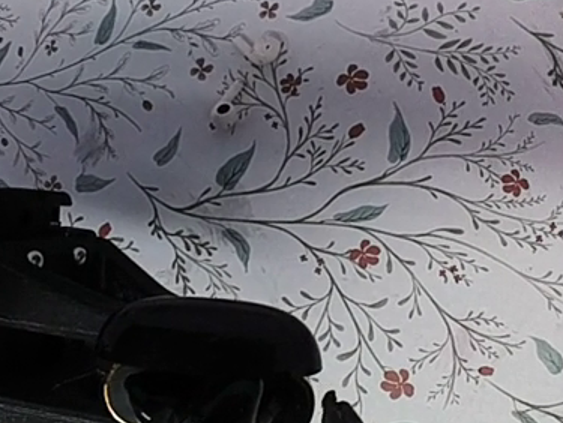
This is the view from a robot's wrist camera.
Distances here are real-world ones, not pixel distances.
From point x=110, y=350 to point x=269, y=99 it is 205 millimeters.
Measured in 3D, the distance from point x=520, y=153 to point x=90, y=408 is 232 millimeters.
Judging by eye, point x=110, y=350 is 111 millimeters from the camera.
